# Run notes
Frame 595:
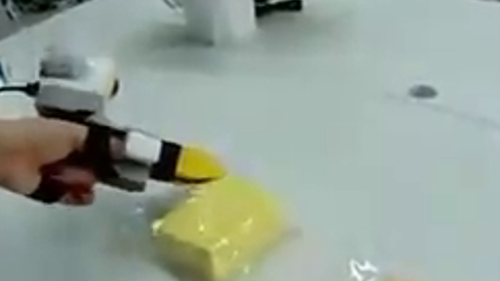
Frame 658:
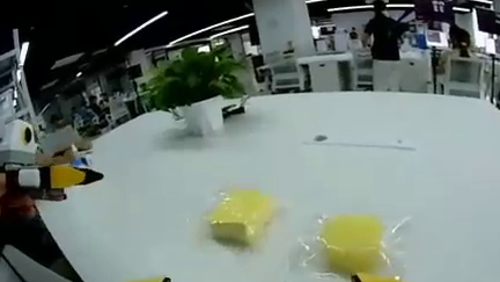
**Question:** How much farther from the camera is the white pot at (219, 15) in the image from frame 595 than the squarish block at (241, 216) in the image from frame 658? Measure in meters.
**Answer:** 0.437 meters.

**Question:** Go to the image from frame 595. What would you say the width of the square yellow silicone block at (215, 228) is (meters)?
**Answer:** 0.096 meters.

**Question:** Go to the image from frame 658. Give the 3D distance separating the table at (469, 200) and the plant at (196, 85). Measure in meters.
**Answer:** 0.810 meters.

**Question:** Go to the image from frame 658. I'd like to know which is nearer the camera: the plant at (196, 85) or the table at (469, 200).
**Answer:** The table.

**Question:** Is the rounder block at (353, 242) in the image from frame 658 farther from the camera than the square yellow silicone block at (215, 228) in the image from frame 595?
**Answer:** No.

